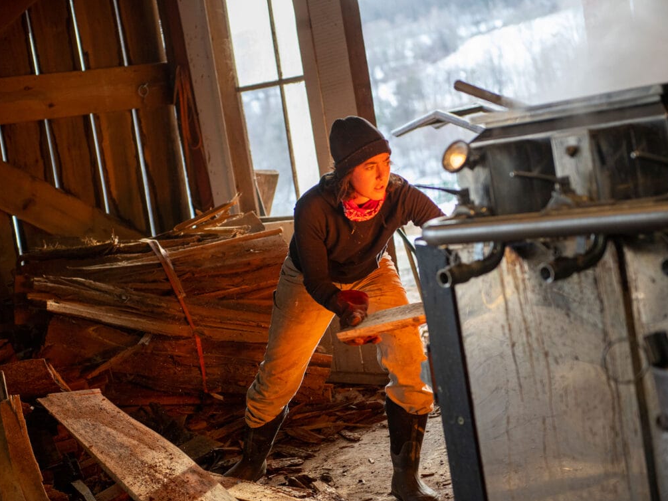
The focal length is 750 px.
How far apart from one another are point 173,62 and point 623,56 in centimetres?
377

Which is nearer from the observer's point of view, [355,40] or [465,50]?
[465,50]

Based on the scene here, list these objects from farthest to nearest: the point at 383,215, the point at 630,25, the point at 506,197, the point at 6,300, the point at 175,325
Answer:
the point at 6,300
the point at 175,325
the point at 383,215
the point at 630,25
the point at 506,197

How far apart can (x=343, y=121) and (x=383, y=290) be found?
0.85 m

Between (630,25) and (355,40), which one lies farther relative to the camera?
(355,40)

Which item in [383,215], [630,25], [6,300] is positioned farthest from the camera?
[6,300]

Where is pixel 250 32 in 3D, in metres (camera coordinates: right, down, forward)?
(-0.58, -1.52, 5.18)

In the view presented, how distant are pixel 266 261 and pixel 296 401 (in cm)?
93

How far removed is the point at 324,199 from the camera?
346 centimetres

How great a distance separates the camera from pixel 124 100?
560cm

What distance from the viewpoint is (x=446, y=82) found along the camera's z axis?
534 cm

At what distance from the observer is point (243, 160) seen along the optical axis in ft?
17.6

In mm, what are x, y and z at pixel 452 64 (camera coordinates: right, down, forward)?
(734, -1157, 4627)

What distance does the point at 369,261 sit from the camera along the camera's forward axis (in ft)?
12.0

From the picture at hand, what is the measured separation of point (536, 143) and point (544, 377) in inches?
26.2

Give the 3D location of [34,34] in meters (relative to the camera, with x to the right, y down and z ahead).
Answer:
(-2.21, -1.60, 5.50)

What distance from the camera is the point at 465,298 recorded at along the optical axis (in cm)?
227

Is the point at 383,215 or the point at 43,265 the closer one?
the point at 383,215

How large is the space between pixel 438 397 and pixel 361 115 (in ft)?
9.32

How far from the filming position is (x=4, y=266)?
18.2 feet

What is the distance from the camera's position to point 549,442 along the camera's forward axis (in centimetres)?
215

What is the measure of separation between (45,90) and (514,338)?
14.5 feet

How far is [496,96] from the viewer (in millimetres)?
2744
